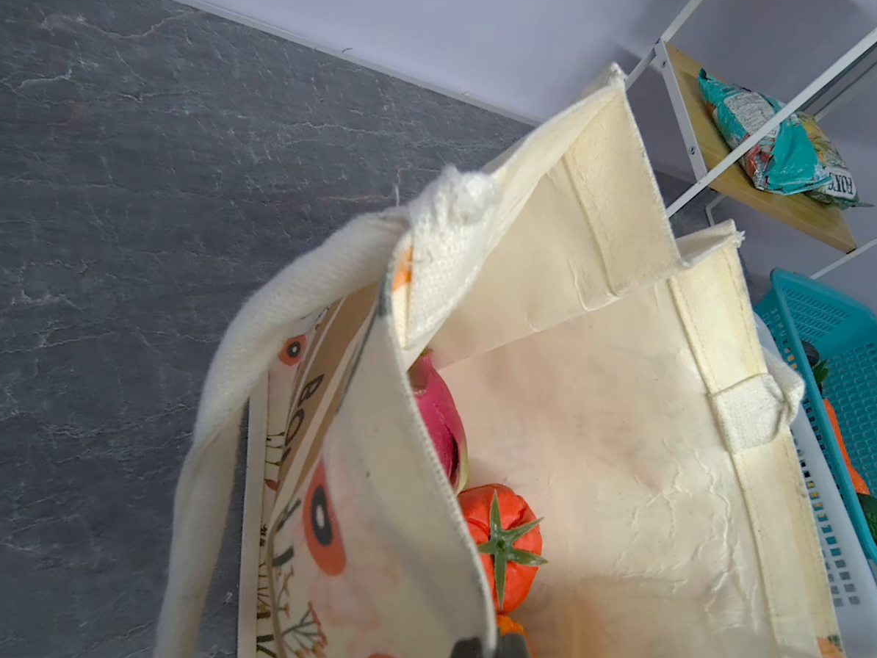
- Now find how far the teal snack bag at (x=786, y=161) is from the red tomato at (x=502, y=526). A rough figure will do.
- Around 0.51 meters.
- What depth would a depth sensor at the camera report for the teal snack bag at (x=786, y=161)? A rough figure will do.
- Around 0.55 meters.
